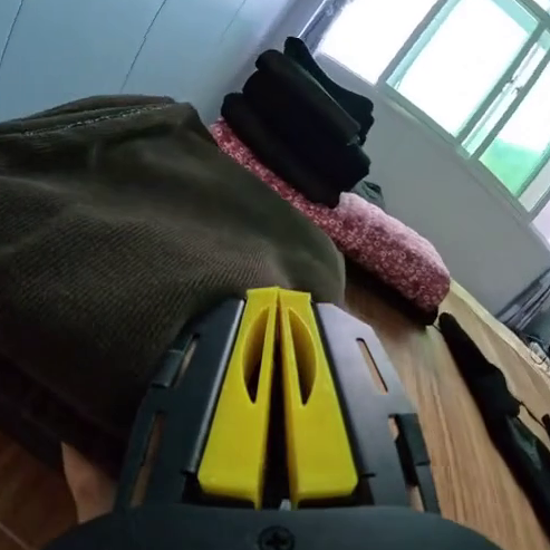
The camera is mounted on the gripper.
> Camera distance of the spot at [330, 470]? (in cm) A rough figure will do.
6 centimetres
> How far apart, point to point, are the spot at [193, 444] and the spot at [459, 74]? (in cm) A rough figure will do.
270 centimetres
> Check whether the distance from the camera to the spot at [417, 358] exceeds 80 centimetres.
Nope
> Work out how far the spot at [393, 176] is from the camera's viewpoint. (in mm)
2103 millimetres
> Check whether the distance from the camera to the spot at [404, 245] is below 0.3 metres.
Nope
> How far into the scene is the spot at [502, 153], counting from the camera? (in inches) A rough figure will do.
78 inches
